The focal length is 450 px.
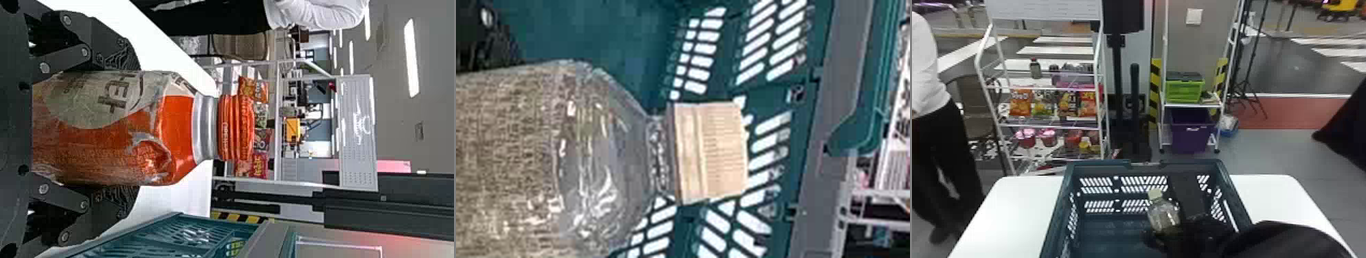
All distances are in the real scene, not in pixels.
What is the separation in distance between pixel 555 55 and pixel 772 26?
18.8 cm

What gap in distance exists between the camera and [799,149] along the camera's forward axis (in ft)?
0.954

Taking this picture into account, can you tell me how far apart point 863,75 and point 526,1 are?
0.278 m

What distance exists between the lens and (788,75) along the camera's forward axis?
1.060 ft

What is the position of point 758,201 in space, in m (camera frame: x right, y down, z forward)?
(0.051, 0.049, 0.302)

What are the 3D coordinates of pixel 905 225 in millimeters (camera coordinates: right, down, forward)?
(639, 279, 1255)

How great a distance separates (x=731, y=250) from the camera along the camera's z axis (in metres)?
0.302

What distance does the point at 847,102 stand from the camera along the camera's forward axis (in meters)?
0.276

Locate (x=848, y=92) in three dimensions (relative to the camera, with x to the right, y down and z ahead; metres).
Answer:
(0.102, -0.022, 0.277)

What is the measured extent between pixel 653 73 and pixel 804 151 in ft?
0.727

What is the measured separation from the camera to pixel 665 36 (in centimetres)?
47.8

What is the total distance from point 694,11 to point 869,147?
0.254 meters

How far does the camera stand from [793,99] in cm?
31.7

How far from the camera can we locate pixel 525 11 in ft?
1.275

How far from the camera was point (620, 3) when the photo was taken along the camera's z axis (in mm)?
450

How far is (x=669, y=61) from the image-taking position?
0.464 metres
